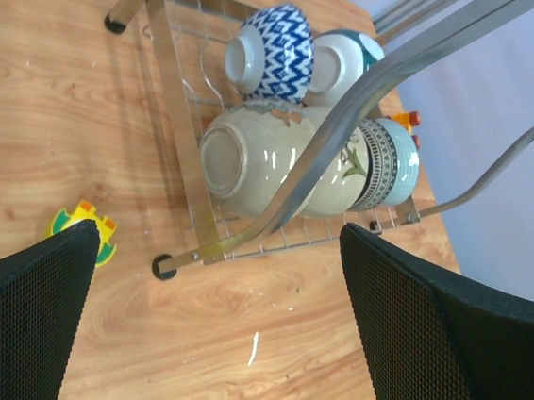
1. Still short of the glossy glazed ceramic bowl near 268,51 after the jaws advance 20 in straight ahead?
No
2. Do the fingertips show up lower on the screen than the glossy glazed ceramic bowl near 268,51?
Yes
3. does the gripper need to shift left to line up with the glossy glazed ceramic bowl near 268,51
No
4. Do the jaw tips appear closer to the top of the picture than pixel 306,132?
No
